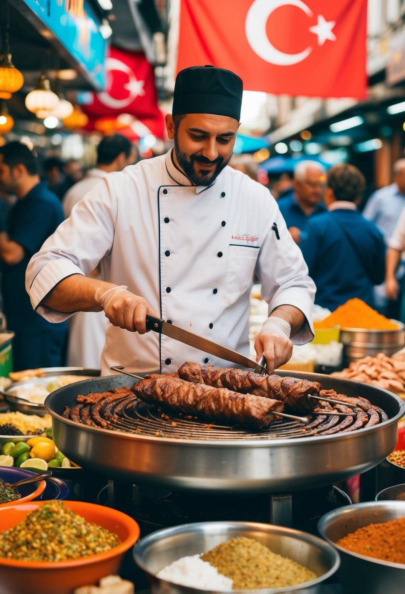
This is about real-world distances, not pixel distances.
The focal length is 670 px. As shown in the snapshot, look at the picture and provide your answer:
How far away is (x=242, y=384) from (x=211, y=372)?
191 millimetres

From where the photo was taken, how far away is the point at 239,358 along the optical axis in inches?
99.4

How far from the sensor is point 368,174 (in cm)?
2112

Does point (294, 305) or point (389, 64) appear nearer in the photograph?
point (294, 305)

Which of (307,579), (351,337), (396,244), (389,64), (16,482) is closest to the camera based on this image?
(307,579)

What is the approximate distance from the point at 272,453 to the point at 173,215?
1.55m

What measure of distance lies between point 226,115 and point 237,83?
0.76 ft

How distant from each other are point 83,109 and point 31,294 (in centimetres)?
768

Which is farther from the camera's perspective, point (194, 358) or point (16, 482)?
point (194, 358)

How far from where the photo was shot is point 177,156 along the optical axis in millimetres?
2934

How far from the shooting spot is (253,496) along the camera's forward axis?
212cm

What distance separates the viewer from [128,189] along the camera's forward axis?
3139mm

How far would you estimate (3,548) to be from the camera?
170 centimetres

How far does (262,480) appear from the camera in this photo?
182 centimetres

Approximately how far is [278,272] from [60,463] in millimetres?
1352

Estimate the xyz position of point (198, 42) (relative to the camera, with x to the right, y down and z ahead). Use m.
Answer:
(-0.03, -1.67, 4.37)

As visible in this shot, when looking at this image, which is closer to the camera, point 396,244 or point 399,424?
point 399,424

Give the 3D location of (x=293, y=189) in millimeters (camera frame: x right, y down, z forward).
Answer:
(1263, -1491, 9273)

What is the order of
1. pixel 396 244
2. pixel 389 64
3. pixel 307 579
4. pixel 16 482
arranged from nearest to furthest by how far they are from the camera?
pixel 307 579
pixel 16 482
pixel 396 244
pixel 389 64

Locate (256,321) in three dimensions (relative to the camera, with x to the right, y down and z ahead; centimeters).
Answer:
(45, 20, 552)

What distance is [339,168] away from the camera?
21.6 ft

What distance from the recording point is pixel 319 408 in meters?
2.45

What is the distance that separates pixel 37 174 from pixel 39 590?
4963 millimetres
